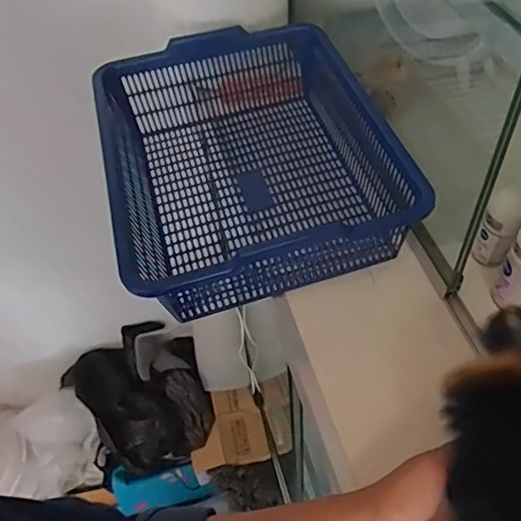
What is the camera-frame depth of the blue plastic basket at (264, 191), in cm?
55.3
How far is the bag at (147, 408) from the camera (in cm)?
128.6
